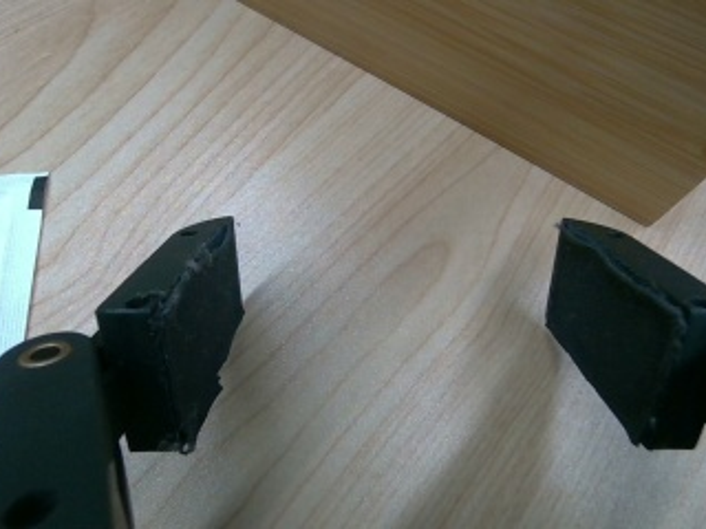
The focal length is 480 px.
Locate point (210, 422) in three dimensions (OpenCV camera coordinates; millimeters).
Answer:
(-28, 31, 94)

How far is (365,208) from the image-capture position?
4.60 inches

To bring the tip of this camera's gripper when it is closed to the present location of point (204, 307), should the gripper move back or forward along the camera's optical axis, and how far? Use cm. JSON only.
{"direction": "back", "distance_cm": 3.5}

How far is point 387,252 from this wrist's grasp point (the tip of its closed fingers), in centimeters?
0.7

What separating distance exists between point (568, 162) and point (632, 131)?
0.71 inches

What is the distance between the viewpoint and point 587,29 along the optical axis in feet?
0.298

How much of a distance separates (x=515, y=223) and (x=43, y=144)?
12.0 cm

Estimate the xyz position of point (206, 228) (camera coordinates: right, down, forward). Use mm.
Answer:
(-27, -7, 88)

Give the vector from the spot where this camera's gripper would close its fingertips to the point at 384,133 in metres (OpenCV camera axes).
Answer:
(-0.004, -0.037, 0.016)

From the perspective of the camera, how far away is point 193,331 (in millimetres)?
72

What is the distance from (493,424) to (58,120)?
13.0 centimetres

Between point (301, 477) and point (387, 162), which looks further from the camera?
point (387, 162)

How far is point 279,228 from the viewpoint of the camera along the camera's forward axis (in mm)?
114

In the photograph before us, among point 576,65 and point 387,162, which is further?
point 387,162

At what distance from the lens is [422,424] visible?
0.095m

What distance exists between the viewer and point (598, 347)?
79 mm

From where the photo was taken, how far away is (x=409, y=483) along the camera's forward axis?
90mm

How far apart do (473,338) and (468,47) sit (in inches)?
2.63

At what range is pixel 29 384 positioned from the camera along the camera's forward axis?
0.189 ft

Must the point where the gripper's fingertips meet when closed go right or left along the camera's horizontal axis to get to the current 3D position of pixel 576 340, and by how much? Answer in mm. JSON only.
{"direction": "right", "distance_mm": 28}

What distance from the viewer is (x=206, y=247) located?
3.16 inches

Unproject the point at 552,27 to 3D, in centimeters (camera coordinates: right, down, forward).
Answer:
(4.0, -4.8, 9.5)

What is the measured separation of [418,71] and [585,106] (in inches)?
1.71

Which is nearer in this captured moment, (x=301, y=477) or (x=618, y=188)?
(x=301, y=477)
